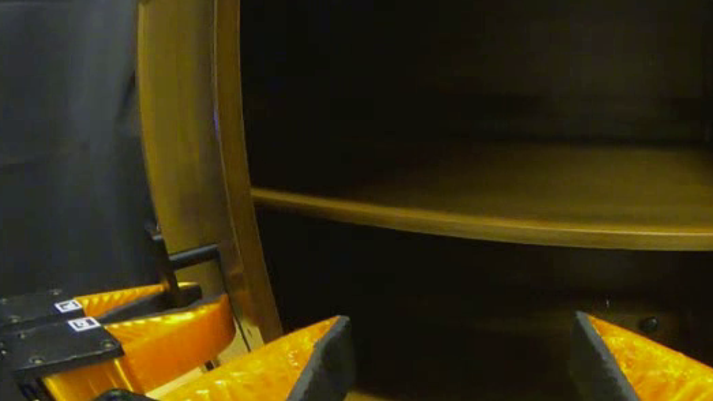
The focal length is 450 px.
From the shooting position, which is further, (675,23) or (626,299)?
(626,299)

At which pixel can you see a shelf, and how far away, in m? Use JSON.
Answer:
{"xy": [570, 199], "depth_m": 0.289}

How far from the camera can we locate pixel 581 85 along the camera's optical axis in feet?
1.580

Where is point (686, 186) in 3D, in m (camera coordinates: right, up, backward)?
(0.259, 0.004, -0.275)

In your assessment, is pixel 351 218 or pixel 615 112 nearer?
pixel 351 218

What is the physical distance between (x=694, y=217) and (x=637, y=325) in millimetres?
370

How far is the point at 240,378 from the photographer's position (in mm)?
116

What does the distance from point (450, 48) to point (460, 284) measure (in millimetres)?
425

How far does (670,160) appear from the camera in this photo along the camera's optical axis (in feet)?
1.161

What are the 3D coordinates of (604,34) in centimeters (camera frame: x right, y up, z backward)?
(30.3, 23.2, -44.1)

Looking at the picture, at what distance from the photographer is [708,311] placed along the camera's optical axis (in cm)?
37.4

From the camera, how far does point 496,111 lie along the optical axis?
1.807 feet

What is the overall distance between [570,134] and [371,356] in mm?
426

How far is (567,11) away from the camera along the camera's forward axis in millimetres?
454

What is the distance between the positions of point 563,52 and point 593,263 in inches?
13.80

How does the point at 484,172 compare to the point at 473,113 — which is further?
the point at 473,113

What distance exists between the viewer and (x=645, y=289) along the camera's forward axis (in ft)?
1.772

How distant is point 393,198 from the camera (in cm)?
33.3
